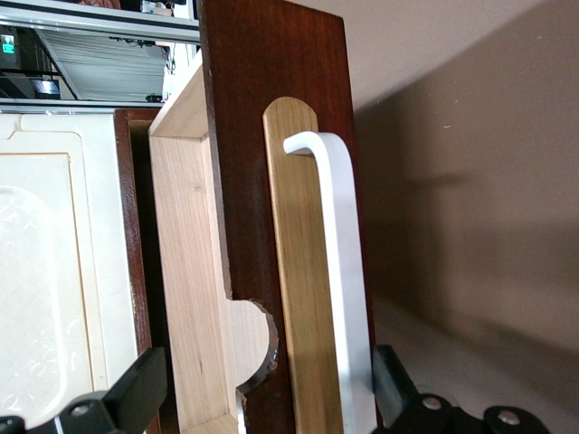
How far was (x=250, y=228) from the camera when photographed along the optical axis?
0.476ft

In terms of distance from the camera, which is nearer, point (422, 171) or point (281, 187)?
point (281, 187)

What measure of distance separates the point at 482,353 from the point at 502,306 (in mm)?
37

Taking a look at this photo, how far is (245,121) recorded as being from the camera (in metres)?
0.146

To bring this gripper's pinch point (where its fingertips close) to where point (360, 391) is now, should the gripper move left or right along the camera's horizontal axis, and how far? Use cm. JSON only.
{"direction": "right", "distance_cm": 3.8}

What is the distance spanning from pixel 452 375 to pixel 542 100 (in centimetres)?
17.9

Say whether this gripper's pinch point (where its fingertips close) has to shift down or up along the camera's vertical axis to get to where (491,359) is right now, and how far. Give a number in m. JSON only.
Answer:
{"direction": "down", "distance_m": 0.030}

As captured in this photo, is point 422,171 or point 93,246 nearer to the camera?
point 422,171

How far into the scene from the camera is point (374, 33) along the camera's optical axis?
280mm

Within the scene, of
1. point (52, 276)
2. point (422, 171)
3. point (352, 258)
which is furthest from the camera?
point (52, 276)

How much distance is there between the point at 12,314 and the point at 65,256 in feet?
0.207

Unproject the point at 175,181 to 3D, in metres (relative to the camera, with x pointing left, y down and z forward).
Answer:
(0.116, -0.041, 0.350)

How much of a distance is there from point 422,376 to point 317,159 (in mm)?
216

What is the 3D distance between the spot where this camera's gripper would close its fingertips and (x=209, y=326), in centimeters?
22.1

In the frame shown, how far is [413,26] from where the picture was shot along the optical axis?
239mm

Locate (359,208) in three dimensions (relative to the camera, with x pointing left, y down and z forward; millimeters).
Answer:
(-31, -6, 160)

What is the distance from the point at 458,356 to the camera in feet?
0.766

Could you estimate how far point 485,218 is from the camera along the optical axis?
204 mm

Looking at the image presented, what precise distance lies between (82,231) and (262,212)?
0.817ft

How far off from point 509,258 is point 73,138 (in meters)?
0.354

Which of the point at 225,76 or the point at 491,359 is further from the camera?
the point at 491,359

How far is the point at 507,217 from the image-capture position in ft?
0.629

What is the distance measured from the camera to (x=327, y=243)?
0.438 feet

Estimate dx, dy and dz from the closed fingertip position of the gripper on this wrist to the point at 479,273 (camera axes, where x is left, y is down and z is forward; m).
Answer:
(-0.126, -0.021, 0.048)

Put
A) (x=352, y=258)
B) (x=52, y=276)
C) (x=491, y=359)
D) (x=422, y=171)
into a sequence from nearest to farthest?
(x=352, y=258) < (x=491, y=359) < (x=422, y=171) < (x=52, y=276)

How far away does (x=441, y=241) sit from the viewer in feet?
0.780

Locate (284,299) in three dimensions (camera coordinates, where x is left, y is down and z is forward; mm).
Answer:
(3, 33, 148)
